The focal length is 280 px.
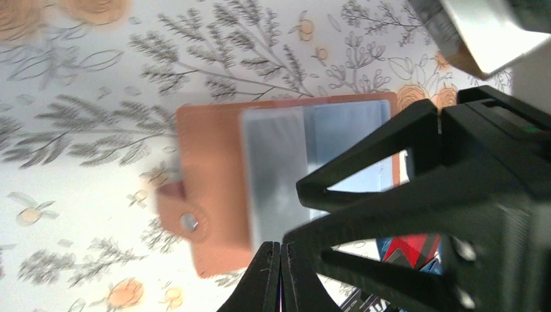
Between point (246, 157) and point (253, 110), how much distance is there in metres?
0.028

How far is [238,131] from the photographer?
165 mm

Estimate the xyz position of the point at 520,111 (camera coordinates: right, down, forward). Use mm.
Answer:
(89, -16, 102)

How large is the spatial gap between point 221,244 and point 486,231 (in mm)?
139

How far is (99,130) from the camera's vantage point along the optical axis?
5.84 inches

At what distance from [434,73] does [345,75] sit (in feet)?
0.282

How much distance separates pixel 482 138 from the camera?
9.0cm

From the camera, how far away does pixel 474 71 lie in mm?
95

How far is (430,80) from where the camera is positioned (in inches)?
8.93

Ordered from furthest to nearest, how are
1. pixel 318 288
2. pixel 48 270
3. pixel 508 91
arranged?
pixel 508 91
pixel 48 270
pixel 318 288

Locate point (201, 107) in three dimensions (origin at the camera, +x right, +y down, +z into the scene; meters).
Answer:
(-0.042, -0.027, 0.157)

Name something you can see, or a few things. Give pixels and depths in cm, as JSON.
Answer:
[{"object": "blurred card", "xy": [276, 162], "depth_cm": 17.4}, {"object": "holder", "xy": [208, 175], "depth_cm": 16.3}]

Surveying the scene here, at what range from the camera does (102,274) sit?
0.156 metres

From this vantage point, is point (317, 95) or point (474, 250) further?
point (317, 95)

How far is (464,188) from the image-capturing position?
0.253 ft

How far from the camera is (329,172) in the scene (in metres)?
0.143

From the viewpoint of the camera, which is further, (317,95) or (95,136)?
(317,95)

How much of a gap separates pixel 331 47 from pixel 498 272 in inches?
6.21
